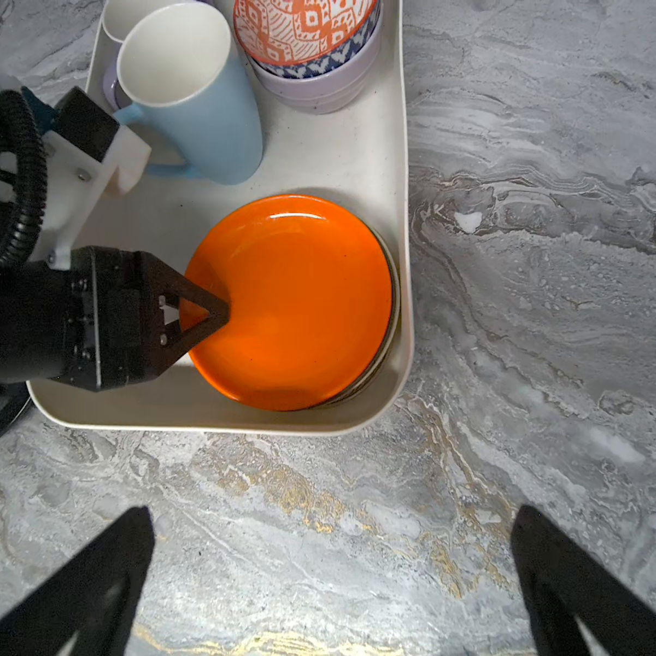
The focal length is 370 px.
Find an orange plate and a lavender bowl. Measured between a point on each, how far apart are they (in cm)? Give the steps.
Orange plate: pixel (290, 301), depth ≈ 27.0 cm
Lavender bowl: pixel (323, 85), depth ≈ 28.6 cm
Gap in the image plane ≈ 16.0 cm
Depth gap = 28.6 - 27.0 = 1.6 cm
Straight-line distance = sqrt(gap in the image plane^2 + depth gap^2) = sqrt(16.0^2 + 1.6^2) = 16.1 cm
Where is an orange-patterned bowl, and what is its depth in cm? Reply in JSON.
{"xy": [307, 28], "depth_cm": 25.8}
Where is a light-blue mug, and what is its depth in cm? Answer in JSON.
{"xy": [199, 113], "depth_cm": 25.1}
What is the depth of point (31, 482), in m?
0.305
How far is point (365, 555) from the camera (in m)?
0.252
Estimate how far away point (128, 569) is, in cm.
8.5
